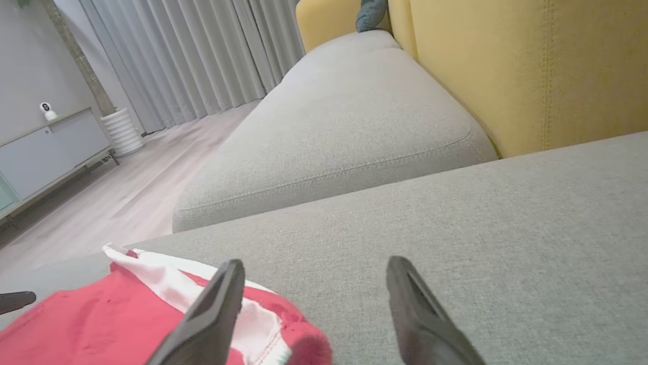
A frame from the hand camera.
Measured from the camera, the garment at x=86, y=364 is 20 cm away.
The direct distance between the garment at x=86, y=364 and the spot at x=87, y=17 works out to 441 cm.
The spot at x=641, y=203 and the spot at x=129, y=164 sit about 324 cm from each other.
The spot at x=349, y=37 has a depth from the camera of 239 cm.
Seen from the camera, of the spot at x=129, y=164 and the spot at x=87, y=17 the further one is the spot at x=87, y=17.
The distance from the camera to the spot at x=87, y=91 is 328 cm.
From the lens, the spot at x=641, y=203 is about 23 cm away.
